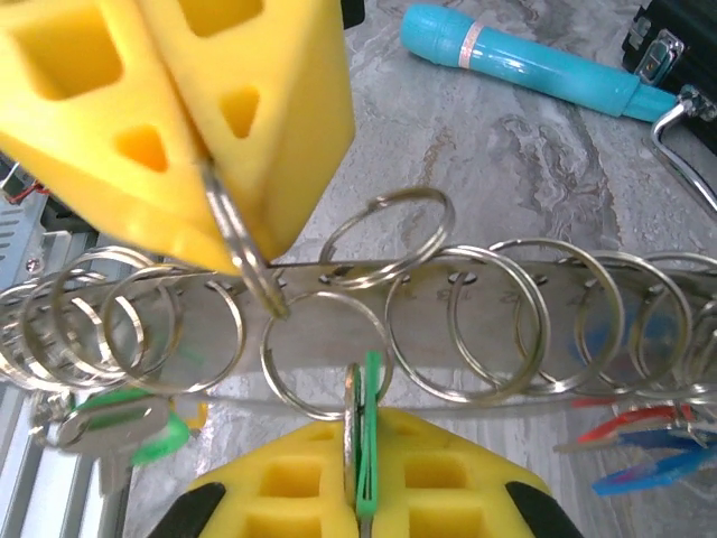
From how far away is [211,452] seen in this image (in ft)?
0.76

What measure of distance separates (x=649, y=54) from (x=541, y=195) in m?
0.16

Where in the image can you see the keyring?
(243, 252)

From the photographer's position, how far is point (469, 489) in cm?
6.3

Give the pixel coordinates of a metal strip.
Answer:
[448, 336]

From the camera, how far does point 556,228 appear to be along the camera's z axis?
30.0 centimetres

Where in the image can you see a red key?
[611,432]

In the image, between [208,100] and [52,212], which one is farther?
[52,212]

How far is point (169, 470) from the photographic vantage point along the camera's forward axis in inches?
8.92

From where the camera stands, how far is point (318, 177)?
6.7cm

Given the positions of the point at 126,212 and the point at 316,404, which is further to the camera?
the point at 316,404

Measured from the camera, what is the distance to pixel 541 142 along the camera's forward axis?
34.6cm

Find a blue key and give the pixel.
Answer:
(633,476)

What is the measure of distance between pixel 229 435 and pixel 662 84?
0.41 metres

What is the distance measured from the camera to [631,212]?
30.5cm

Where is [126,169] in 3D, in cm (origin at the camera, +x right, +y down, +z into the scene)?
(-2.7, -1.1, 5.0)

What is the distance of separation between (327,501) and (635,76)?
15.63 inches

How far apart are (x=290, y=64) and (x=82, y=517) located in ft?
0.85

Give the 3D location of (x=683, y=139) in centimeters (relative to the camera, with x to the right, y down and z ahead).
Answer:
(25.3, -10.1, 33.8)

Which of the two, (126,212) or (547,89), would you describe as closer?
(126,212)

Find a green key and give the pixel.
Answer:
[366,471]

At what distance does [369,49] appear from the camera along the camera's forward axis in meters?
0.42
